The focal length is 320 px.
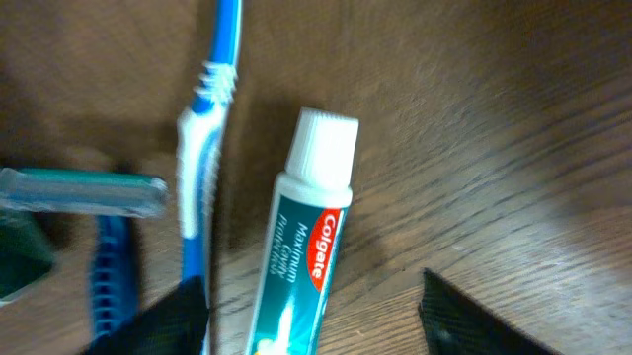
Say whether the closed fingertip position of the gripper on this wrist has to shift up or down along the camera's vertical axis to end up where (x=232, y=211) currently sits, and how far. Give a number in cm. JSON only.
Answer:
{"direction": "up", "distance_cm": 2.3}

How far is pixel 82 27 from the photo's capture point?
0.098m

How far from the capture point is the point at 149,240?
11.0 cm

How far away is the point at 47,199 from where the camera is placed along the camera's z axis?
0.089 metres

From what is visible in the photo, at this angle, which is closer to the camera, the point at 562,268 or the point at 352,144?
the point at 352,144

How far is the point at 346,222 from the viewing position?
0.109m

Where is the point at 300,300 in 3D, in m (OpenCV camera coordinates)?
(-0.005, 0.035, 0.092)

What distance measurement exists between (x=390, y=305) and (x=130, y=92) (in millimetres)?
113

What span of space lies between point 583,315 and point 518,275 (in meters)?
0.029

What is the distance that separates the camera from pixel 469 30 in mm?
97

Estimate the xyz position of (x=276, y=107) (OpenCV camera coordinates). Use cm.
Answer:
(-1.3, -2.2, 10.2)

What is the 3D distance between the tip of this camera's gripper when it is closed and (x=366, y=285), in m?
0.026

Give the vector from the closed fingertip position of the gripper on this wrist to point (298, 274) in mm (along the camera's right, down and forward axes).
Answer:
(-4, -7, -6)

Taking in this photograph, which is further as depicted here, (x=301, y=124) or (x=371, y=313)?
(x=371, y=313)

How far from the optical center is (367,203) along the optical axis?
0.353 feet

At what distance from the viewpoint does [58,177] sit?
9.1 centimetres

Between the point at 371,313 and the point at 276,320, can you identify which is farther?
the point at 371,313

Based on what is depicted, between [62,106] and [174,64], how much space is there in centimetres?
4.0

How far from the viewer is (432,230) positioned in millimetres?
109

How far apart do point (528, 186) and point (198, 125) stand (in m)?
0.107

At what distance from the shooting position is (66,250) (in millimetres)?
111

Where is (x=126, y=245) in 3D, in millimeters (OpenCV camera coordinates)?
(-63, 22, 106)

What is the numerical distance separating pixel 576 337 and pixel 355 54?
12.9cm

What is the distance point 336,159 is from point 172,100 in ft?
0.188

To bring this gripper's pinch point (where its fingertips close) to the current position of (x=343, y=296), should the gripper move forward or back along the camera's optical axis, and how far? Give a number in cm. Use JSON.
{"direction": "forward", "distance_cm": 1.9}
